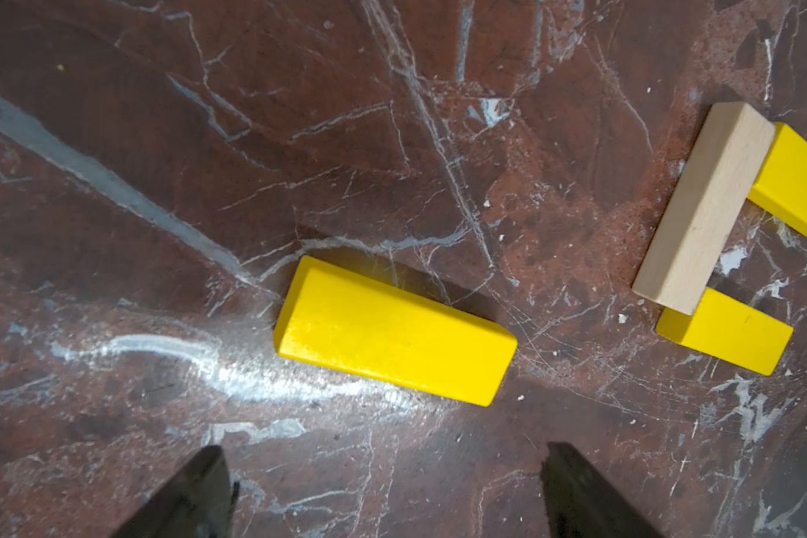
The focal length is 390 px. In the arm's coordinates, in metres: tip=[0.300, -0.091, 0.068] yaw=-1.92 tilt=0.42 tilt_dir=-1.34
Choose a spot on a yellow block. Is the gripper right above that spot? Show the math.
Yellow block: at (355, 325)
Going straight down, the gripper lands at: (343, 370)
Error right in the picture: about 0.004 m
Error up in the picture: about 0.015 m
Picture right, in the arm's axes = (cos(yaw), sin(yaw)) = (cos(-1.92), sin(-1.92)) = (-0.342, -0.940)
Picture up, in the arm's axes = (-sin(yaw), cos(yaw)) = (0.940, -0.342)
Move = error right * picture right + error up * picture up = 0.004 * (-0.342, -0.940) + 0.015 * (0.940, -0.342) = (0.013, -0.009) m
New position = tip + move = (0.300, -0.091) + (0.013, -0.009) = (0.313, -0.100) m
Length of the move = sqrt(0.013^2 + (-0.009)^2) = 0.016 m
Lined up (within 0.02 m)? 0.016 < 0.02, so yes
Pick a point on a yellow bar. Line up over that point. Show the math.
Yellow bar: at (726, 330)
Going straight down, the gripper lands at: (343, 370)
Error right in the picture: about 0.202 m
Error up in the picture: about -0.019 m (measured in the arm's xy plane; from this camera angle, the point appears above the landing spot)
Picture right, in the arm's axes = (cos(yaw), sin(yaw)) = (cos(-1.92), sin(-1.92)) = (-0.342, -0.940)
Picture up, in the arm's axes = (-sin(yaw), cos(yaw)) = (0.940, -0.342)
Move = error right * picture right + error up * picture up = 0.202 * (-0.342, -0.940) + (-0.019) * (0.940, -0.342) = (-0.087, -0.183) m
New position = tip + move = (0.300, -0.091) + (-0.087, -0.183) = (0.213, -0.274) m
Length of the move = sqrt((-0.087)^2 + (-0.183)^2) = 0.203 m
Lined up before the move (within 0.02 m)? 0.203 >= 0.02, so no
